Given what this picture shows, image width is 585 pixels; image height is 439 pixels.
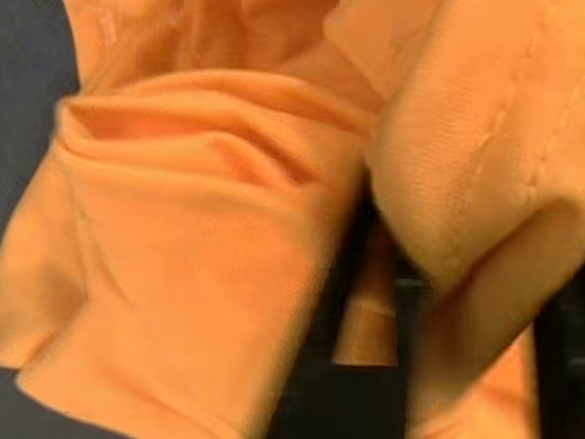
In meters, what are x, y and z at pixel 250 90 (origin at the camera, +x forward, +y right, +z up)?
(0.153, -0.009, 0.029)

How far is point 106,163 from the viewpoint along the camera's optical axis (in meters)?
0.159

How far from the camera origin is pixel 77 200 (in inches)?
6.49

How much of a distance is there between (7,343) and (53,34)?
0.085m

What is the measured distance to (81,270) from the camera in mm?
186

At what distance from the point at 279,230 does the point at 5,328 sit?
9.4cm

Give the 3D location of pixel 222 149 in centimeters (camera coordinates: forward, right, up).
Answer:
(15.2, -1.4, 1.5)

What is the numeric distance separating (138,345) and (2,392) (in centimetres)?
10.9

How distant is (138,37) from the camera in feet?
0.561

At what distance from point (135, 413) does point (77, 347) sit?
2.1cm

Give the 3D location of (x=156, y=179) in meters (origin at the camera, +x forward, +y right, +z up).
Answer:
(0.154, -0.029, 0.009)

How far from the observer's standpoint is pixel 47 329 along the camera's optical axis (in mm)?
194

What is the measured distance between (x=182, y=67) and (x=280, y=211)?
51mm

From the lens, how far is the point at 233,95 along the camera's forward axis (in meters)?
0.153

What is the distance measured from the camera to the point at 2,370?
0.805ft

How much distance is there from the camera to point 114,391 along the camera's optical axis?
17.3cm

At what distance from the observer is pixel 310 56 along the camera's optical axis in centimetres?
16.4
